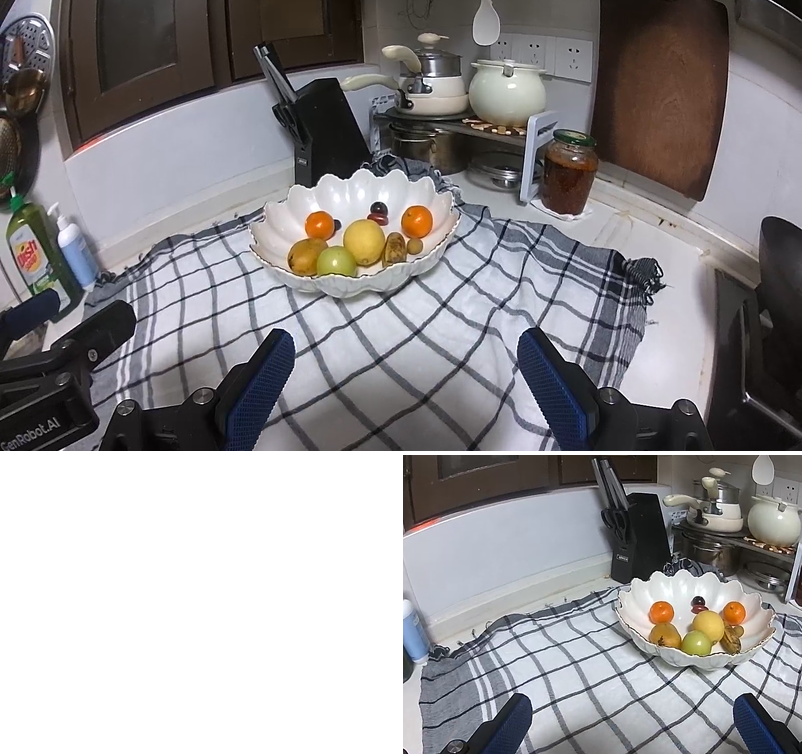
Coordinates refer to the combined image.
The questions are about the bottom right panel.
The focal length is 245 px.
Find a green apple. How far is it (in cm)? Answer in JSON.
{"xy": [696, 643], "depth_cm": 36.0}
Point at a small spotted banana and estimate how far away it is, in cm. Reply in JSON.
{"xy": [730, 638], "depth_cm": 38.6}
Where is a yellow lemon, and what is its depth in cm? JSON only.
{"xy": [708, 626], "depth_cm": 38.9}
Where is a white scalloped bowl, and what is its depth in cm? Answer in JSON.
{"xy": [635, 602], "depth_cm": 47.7}
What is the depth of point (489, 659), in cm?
39.1
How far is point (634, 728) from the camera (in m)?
0.29
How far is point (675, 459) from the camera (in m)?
0.66
